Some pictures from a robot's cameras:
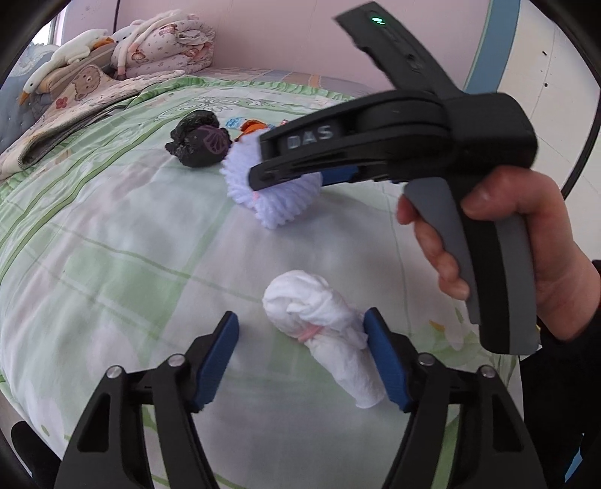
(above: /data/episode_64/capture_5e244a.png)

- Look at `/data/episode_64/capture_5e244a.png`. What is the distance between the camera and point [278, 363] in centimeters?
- I'd say 11.2 cm.
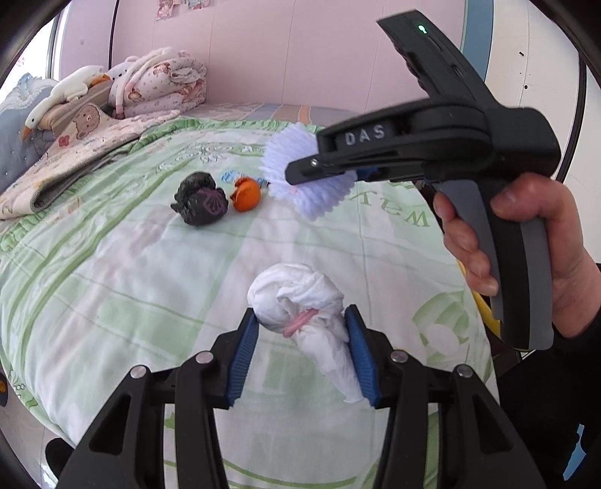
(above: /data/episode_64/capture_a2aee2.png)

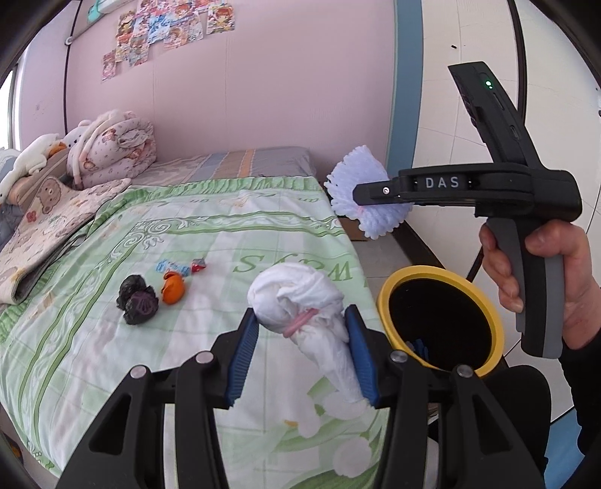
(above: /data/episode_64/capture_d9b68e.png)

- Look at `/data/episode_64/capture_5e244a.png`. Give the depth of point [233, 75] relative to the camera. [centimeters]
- Point [233, 75] sits about 89.6 cm away.
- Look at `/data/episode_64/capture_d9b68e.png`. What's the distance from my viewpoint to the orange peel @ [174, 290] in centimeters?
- I'd estimate 33.4 cm.
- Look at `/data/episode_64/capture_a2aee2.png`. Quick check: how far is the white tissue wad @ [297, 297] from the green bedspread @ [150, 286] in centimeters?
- Somewhere around 18.1 cm.
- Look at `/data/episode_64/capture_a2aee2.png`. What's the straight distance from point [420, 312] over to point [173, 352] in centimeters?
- Around 24.1 cm, point to point.
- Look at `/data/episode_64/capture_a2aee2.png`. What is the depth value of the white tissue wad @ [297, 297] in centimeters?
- Maybe 10.9 cm.
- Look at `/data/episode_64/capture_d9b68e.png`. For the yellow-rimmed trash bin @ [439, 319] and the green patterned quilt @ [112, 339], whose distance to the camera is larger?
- It's the yellow-rimmed trash bin.
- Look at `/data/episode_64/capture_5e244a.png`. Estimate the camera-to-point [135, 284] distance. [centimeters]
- Approximately 12.1 cm.
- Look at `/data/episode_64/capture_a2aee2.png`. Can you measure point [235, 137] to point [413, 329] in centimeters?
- That's roughly 67.1 cm.
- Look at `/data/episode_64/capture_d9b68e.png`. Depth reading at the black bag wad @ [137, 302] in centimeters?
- That's 28.4 cm.
